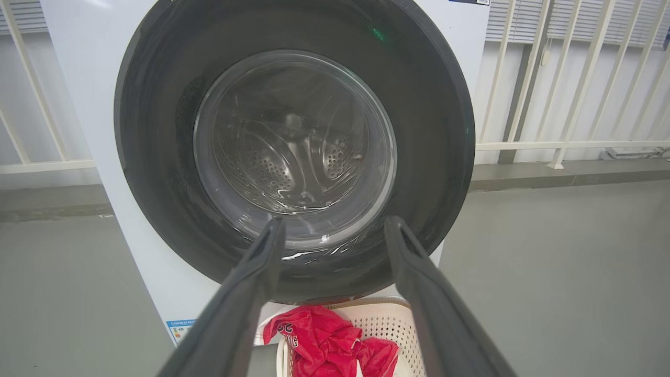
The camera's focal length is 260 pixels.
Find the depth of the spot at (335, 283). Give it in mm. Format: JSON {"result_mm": 438}
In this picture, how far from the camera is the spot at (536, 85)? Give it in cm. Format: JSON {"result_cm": 136.5}
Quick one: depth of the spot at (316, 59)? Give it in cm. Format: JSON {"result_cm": 34.3}
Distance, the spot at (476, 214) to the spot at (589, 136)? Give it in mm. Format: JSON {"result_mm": 1068}
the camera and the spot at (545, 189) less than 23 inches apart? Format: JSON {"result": false}
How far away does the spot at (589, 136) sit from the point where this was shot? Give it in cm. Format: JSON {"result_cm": 147.9}
